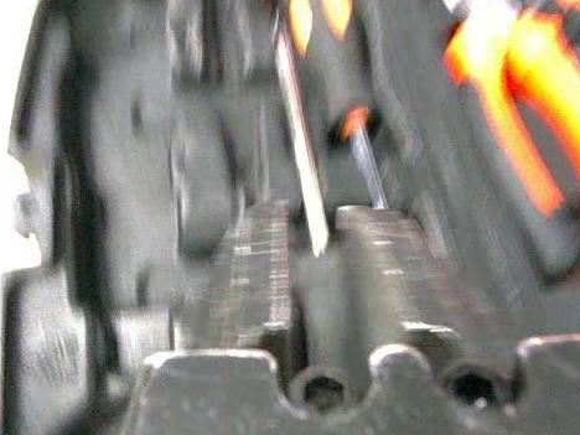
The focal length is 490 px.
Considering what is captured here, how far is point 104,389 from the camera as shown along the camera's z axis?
0.432 ft

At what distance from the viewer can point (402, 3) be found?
182mm

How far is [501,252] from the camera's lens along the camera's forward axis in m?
0.143

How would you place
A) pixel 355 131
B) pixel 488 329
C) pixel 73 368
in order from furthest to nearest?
pixel 355 131, pixel 73 368, pixel 488 329

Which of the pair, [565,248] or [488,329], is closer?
[488,329]

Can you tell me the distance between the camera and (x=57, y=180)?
5.99 inches

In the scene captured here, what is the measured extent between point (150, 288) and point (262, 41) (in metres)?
0.099

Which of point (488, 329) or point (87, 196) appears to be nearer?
point (488, 329)

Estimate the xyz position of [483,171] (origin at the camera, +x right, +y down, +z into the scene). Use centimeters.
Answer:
(6.0, -1.4, 15.4)

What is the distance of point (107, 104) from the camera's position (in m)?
0.180

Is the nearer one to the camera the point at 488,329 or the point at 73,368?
the point at 488,329

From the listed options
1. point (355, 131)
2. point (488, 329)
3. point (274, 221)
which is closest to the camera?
point (488, 329)

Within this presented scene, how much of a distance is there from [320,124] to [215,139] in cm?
3.6

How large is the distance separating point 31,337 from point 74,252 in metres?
0.028

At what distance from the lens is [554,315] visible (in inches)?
5.41

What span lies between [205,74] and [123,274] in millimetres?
77

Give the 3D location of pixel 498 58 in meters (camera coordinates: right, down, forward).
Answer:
(0.074, -0.056, 0.174)

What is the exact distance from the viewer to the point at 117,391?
0.438 ft

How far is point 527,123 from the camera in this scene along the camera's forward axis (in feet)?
0.557

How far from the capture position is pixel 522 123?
6.68 inches

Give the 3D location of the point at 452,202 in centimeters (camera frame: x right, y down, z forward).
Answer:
(4.9, -0.5, 15.0)

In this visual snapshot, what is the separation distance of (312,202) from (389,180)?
0.086 feet

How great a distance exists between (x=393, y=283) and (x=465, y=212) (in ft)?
0.270
